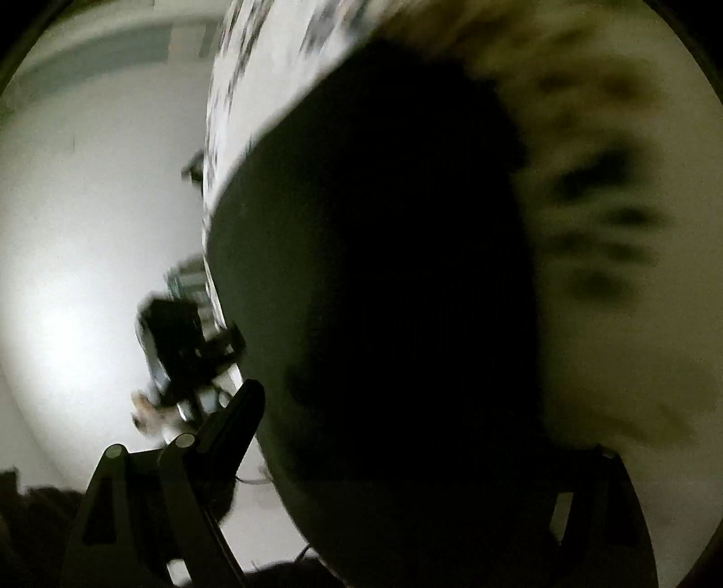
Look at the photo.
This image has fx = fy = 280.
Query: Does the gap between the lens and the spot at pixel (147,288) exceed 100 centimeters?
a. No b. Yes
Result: b.
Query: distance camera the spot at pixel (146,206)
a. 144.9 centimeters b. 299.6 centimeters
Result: a.
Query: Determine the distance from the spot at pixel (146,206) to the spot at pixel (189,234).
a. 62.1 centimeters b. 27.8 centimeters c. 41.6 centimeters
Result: c.
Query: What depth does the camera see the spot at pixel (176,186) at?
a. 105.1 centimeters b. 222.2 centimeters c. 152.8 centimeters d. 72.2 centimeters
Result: c.
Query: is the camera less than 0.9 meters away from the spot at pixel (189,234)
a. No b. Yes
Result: a.
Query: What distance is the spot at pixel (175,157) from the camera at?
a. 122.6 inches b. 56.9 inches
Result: b.
